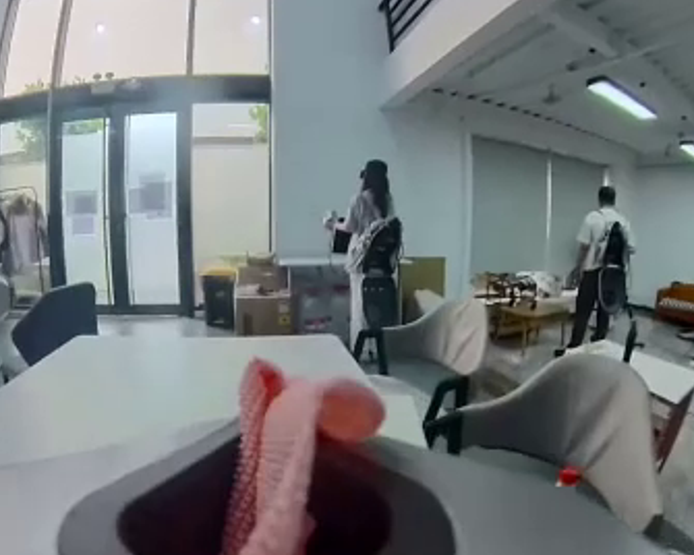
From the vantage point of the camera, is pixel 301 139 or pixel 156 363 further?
pixel 301 139

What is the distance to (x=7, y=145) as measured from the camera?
2130 mm

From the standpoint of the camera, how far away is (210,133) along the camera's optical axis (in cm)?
302.5

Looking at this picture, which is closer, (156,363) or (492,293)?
(156,363)

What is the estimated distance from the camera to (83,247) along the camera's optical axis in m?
2.684

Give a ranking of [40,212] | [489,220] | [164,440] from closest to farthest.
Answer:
[164,440] < [40,212] < [489,220]

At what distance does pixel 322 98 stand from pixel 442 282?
2519 mm

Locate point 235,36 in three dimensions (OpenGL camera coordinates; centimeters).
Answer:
(-114.3, 282.4, -290.1)

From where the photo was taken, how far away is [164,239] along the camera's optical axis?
3021mm

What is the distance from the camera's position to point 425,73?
97.52 inches

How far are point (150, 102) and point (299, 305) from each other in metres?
2.774

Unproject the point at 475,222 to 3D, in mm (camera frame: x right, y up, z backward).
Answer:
(1651, 679, -4013)

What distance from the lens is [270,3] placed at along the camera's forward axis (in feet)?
9.304

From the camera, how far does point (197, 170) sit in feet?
9.975

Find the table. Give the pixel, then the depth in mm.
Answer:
[143,375], 513 mm

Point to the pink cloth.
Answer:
(268, 504)

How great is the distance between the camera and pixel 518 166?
4176 millimetres

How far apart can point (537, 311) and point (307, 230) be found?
292.9cm

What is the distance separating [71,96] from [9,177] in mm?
1269
